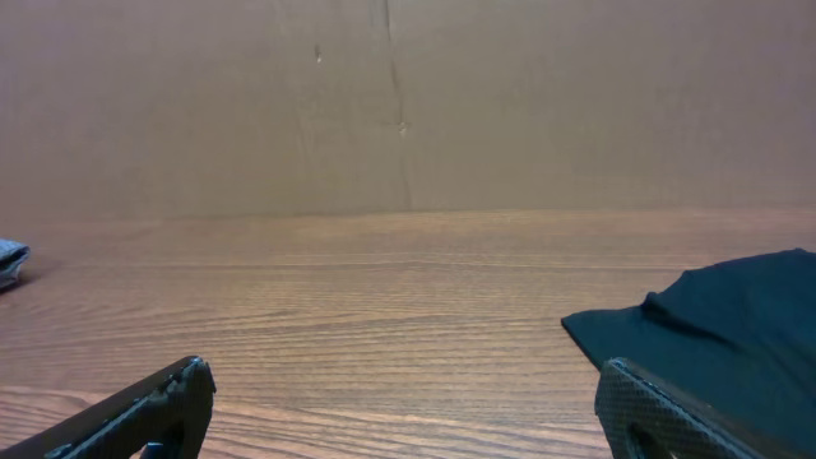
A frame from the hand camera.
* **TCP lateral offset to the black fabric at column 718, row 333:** 0.260 m right
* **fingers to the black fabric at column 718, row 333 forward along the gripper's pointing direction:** 0.204 m
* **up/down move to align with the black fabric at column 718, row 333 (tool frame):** 0.150 m down
